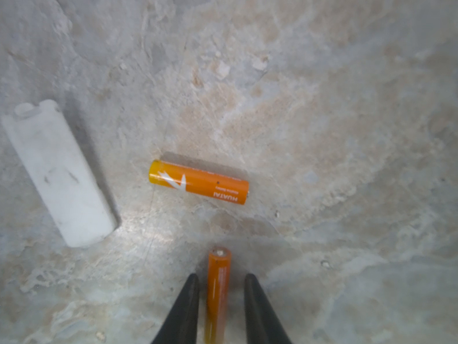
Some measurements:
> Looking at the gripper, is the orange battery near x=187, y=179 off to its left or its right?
Left.
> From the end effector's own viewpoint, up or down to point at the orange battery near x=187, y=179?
Up.
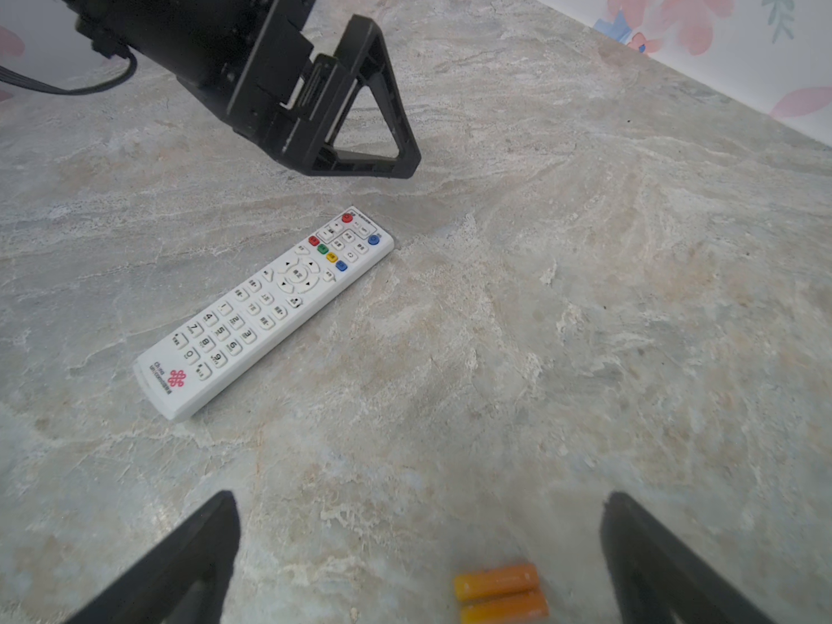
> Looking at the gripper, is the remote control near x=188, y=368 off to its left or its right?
Left.
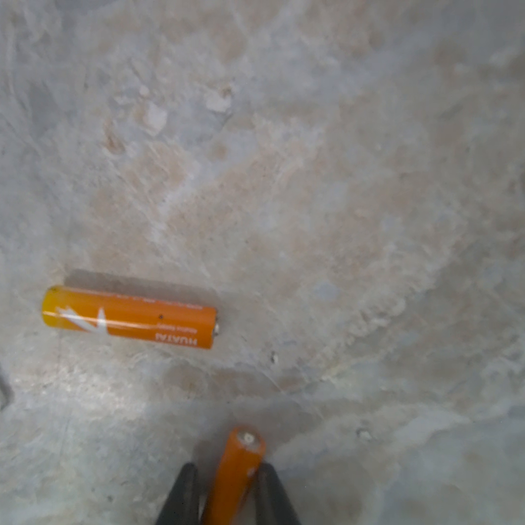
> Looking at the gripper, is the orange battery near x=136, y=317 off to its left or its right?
Left.
